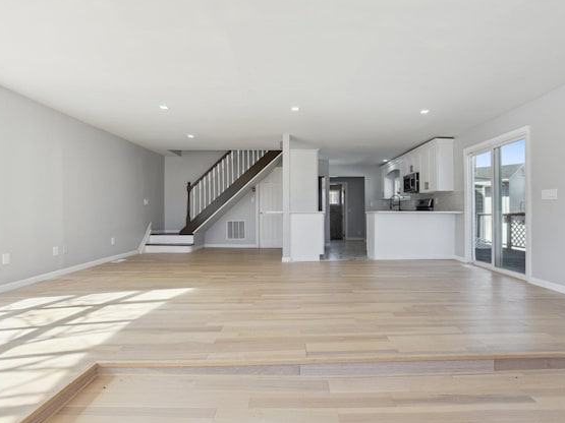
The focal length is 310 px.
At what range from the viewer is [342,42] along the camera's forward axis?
2747mm

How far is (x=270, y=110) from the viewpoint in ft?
15.3

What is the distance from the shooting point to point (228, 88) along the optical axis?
387 cm

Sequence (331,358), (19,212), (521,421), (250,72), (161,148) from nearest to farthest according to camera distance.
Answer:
(521,421), (331,358), (250,72), (19,212), (161,148)

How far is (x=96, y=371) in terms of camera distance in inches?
80.7

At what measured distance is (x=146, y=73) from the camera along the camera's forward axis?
343cm

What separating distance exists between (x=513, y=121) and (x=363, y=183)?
7239 millimetres

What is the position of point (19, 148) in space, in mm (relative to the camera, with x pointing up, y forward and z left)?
(806, 4154, 3369)

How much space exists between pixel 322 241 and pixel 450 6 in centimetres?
450

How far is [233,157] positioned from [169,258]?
330 centimetres

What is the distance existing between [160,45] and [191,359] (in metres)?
2.65

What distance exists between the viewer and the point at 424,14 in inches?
91.8

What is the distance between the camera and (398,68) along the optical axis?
3212 mm

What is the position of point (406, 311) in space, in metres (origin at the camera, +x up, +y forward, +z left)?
(-0.96, 2.92, -1.20)

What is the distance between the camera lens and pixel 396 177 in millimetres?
8952

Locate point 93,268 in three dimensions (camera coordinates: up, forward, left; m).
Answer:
(-0.97, 5.40, 3.19)

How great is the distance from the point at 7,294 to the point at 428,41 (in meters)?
5.22

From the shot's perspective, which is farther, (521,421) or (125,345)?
(125,345)

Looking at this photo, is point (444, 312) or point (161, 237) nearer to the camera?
point (444, 312)

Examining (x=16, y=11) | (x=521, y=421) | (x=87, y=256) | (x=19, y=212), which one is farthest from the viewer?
(x=87, y=256)

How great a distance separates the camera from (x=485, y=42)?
105 inches

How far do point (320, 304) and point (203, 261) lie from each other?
3.60m

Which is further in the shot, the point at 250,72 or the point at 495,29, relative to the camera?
the point at 250,72
